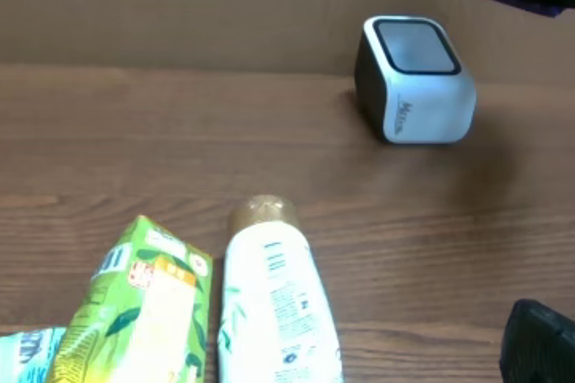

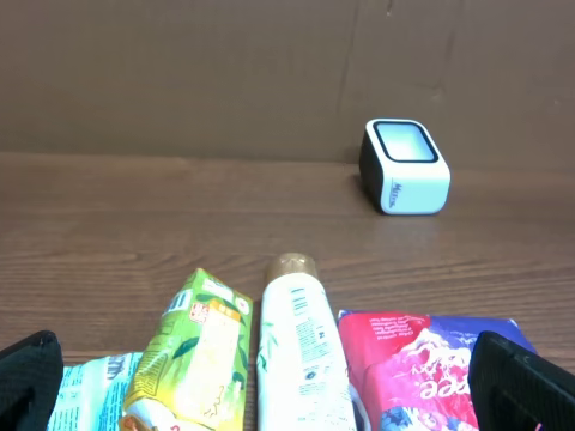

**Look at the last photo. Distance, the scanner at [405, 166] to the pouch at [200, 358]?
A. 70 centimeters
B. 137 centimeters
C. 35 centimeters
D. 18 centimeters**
C

